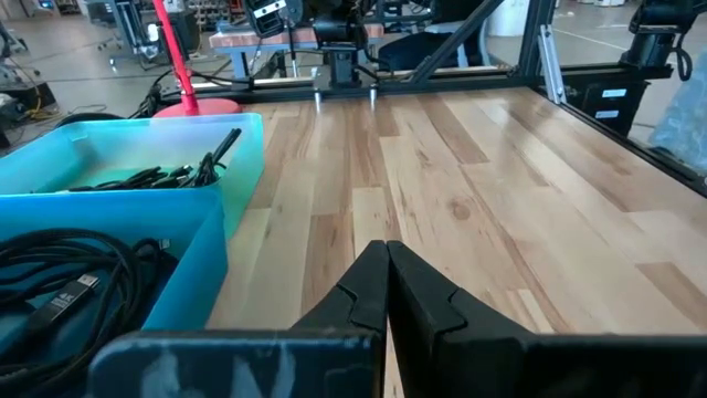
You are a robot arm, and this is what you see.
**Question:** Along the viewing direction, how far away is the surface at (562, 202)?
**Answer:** About 37.2cm.

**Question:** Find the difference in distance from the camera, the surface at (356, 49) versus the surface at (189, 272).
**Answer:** About 43.8cm.

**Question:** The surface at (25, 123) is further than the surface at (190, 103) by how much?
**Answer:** About 282.2cm.

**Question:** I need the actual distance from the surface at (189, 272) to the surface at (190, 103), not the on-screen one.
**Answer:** About 45.8cm.

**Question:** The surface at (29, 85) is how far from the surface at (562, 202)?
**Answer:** About 482.8cm.

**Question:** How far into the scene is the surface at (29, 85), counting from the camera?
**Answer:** About 352.5cm.

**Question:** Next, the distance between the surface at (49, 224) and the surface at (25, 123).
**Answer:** About 434.4cm.

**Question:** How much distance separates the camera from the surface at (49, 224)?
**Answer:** About 30.6cm.

